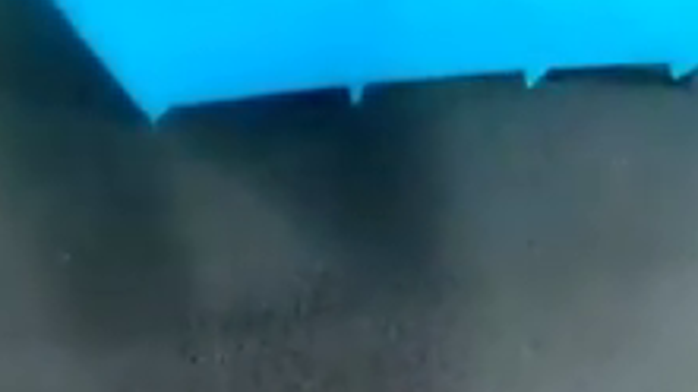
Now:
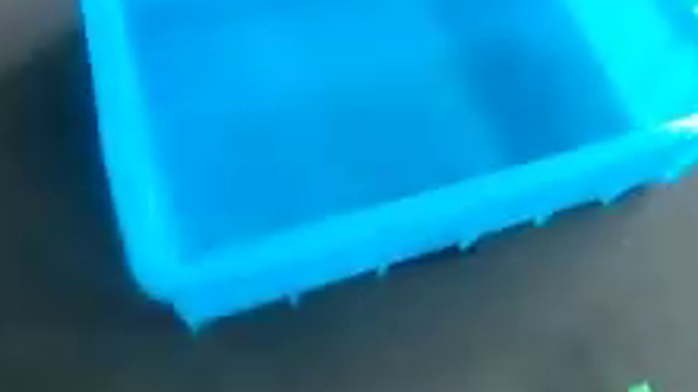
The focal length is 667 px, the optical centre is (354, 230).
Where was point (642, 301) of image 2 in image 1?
out of view
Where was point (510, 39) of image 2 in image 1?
out of view
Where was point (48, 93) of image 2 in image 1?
out of view
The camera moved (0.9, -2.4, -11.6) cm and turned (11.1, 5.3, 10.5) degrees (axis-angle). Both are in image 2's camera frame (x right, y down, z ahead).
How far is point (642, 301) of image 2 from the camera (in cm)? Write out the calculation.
Match in image 1: out of view, so can't triangulate
Depth: about 25.6 cm
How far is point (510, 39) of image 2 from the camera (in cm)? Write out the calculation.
Match in image 1: out of view, so can't triangulate
Depth: about 29.2 cm
